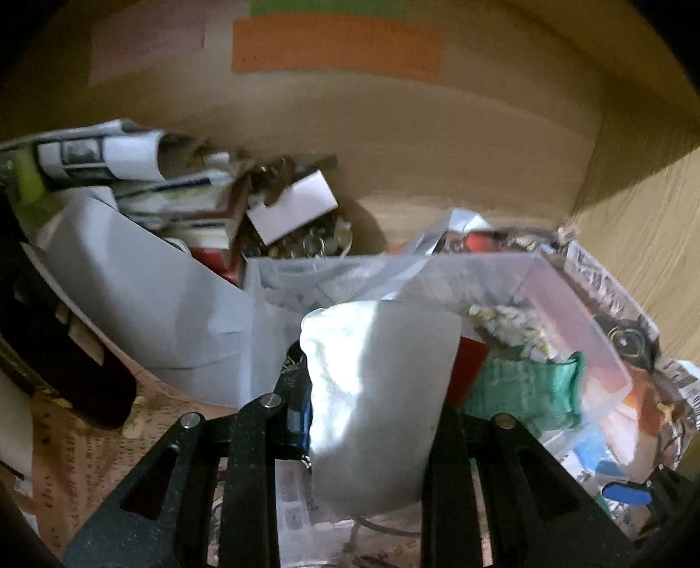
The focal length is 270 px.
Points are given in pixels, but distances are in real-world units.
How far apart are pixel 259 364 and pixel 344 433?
64 millimetres

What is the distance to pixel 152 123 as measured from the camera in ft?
0.61

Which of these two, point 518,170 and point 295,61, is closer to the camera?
point 295,61

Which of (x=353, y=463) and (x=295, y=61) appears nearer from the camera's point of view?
(x=353, y=463)

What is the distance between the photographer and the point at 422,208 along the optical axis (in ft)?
1.07

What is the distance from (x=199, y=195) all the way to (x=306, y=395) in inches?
5.74

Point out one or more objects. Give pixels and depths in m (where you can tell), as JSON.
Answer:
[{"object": "white soft cloth", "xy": [380, 436], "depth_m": 0.069}, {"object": "wooden wall", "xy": [394, 130], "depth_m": 0.251}, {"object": "dark bottle", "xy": [57, 350]}, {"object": "clear plastic bin", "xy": [481, 262]}]

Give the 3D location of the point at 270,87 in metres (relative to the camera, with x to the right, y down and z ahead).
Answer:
(-0.076, -0.186, 0.199)

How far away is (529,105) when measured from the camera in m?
0.23

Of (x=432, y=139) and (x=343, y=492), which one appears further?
(x=432, y=139)

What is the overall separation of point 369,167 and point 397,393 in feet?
0.85

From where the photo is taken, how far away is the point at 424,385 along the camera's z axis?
76mm

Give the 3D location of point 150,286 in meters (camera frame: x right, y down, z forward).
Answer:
(-0.137, 0.003, 0.148)

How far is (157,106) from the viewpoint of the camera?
175 mm

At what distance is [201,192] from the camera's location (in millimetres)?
155

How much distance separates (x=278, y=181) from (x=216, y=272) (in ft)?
0.30

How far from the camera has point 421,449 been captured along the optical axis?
6.7 cm

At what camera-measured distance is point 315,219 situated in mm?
240
